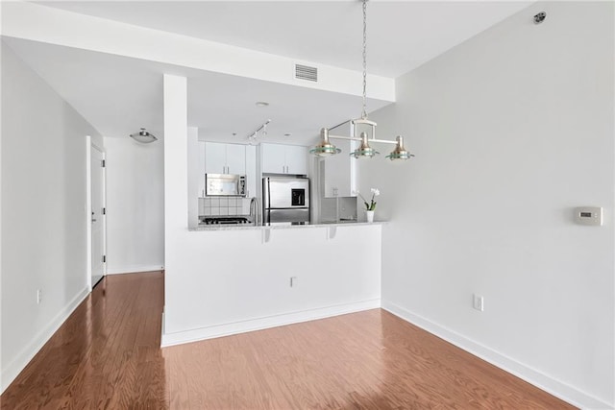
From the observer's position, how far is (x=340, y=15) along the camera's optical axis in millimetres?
2266

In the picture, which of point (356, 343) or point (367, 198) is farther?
point (367, 198)

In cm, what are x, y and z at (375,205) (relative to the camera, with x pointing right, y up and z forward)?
(80, 0, 376)

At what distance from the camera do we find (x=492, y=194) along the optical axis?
8.04ft

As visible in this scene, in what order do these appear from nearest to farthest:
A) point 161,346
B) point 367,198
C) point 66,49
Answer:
1. point 66,49
2. point 161,346
3. point 367,198

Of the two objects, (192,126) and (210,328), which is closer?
(210,328)

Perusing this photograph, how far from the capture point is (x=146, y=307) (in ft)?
11.9

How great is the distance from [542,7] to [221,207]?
5308mm

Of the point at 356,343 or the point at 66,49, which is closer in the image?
the point at 66,49

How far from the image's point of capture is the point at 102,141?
5.09 meters

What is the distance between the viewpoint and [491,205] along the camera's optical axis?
2.46 metres

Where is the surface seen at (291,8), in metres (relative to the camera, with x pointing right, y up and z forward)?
(-0.11, 1.34, 2.18)

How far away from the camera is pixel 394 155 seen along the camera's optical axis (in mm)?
2191

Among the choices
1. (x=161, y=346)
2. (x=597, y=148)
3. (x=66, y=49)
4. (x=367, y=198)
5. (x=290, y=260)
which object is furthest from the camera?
(x=367, y=198)

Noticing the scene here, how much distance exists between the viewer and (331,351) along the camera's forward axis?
2580mm

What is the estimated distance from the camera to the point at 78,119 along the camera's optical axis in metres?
3.81

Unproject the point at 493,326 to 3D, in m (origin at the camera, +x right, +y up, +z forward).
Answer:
(1.42, -0.93, 2.44)

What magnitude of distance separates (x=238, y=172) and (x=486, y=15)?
14.4ft

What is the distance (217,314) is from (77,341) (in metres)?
1.21

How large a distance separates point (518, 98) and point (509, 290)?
1.38 metres

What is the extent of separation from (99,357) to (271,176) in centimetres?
382

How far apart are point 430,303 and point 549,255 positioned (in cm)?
120

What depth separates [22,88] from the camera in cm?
239
